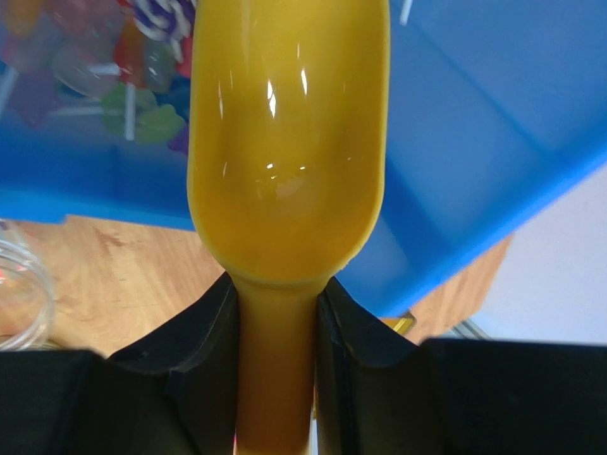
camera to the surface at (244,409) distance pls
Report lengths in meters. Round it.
It's roughly 0.11 meters from the lens.
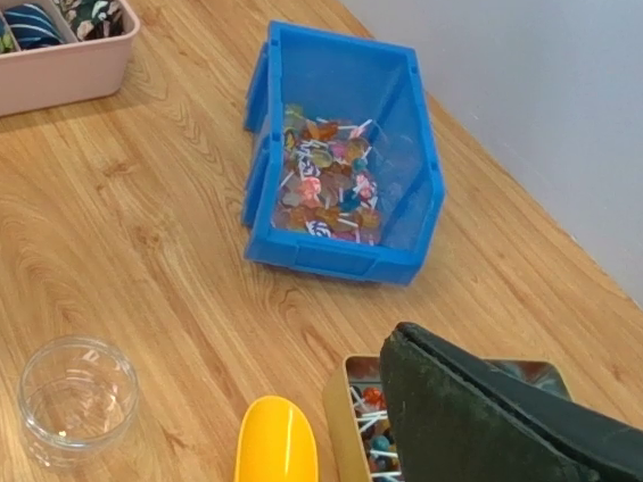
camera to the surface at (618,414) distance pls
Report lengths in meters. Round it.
It's roughly 0.71 meters from the lens.
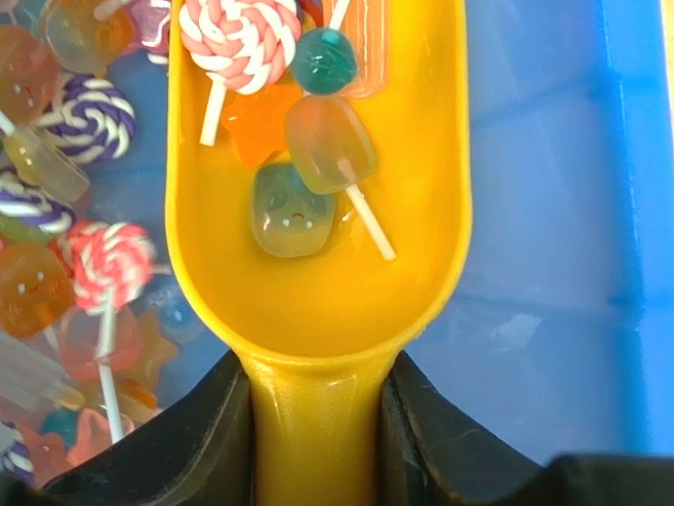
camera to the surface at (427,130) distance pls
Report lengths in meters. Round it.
It's roughly 0.14 meters from the lens.
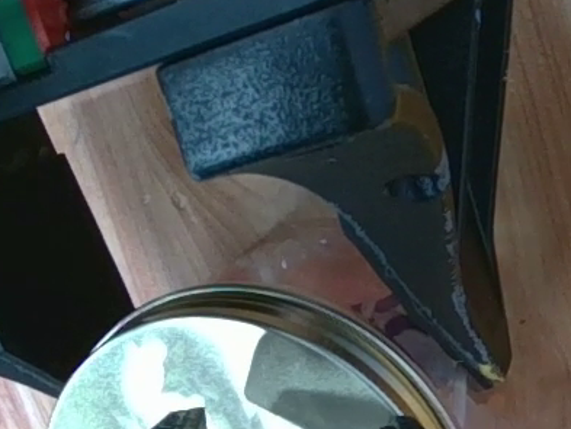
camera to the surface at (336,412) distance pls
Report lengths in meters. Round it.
It's roughly 0.16 meters from the lens.
